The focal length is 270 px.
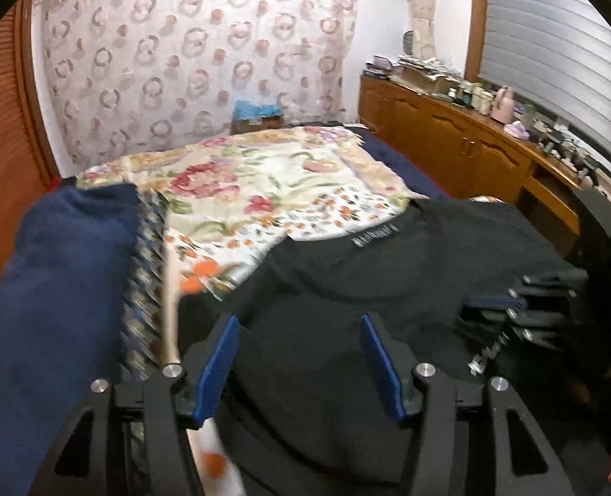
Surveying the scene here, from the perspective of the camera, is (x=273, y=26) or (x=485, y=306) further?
(x=273, y=26)

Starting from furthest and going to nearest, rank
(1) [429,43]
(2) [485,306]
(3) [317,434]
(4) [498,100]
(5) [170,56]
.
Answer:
1. (1) [429,43]
2. (5) [170,56]
3. (4) [498,100]
4. (2) [485,306]
5. (3) [317,434]

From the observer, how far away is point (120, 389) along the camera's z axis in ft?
0.202

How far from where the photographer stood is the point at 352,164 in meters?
1.019

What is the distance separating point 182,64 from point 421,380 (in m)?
1.933

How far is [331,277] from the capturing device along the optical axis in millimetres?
237

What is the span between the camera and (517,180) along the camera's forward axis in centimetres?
95.0

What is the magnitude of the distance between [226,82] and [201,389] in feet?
6.324

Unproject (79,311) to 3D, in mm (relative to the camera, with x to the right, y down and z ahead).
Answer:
(-111, 31, 93)

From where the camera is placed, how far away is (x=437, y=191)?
89.4 centimetres

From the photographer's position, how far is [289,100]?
5.722 feet

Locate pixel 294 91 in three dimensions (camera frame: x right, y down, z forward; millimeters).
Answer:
(-78, -1151, 1711)

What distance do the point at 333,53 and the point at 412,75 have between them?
2.004ft

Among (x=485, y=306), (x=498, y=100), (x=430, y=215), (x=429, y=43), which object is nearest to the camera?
(x=485, y=306)

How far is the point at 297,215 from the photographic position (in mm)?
711

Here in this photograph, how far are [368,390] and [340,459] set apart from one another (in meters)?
0.052

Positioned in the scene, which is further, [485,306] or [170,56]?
[170,56]

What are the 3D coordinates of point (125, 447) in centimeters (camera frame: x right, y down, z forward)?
(-5.5, 6.1, 5.0)

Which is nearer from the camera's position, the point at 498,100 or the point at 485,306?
the point at 485,306

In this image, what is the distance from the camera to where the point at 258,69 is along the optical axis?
152.7 centimetres

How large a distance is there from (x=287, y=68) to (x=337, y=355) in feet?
6.422

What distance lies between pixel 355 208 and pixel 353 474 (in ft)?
2.051

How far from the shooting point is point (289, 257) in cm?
24.2
